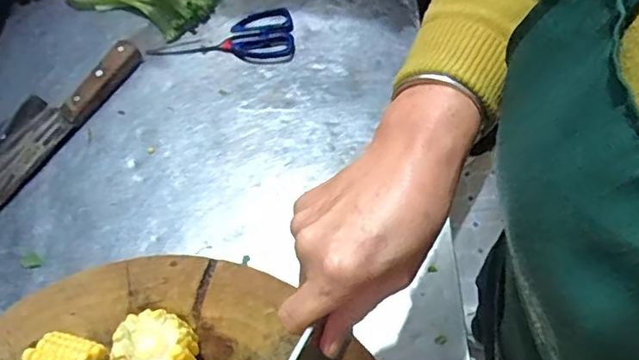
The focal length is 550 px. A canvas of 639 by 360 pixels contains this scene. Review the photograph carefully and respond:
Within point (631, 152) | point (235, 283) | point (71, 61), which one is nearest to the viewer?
point (631, 152)

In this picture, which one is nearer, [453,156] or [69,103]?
[453,156]

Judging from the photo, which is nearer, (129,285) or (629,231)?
(629,231)

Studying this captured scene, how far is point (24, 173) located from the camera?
2.035 ft

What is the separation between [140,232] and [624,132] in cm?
49.2

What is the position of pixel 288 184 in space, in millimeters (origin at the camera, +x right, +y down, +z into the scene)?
(-33, 5, 599)

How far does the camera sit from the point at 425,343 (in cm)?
49.5

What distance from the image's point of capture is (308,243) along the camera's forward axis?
295 millimetres

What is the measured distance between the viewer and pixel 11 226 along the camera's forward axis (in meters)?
0.597

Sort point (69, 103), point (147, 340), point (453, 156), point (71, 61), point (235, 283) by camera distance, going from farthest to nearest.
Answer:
point (71, 61) > point (69, 103) > point (235, 283) > point (147, 340) > point (453, 156)

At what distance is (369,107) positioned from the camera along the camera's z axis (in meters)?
0.640

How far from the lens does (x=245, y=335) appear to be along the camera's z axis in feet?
1.426

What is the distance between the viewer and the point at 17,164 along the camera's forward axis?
622mm

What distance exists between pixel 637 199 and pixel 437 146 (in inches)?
4.76

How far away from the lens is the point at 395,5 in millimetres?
719

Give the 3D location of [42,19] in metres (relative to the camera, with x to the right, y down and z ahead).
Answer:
(-0.363, -0.210, 0.752)

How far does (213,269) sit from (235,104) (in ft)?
0.839

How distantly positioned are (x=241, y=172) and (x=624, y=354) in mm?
459

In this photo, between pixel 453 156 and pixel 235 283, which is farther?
pixel 235 283

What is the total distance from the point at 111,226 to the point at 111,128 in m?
0.130

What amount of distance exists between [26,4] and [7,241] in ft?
1.136

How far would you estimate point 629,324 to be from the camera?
0.199 meters

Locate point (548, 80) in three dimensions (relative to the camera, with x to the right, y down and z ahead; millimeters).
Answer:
(101, -44, 242)
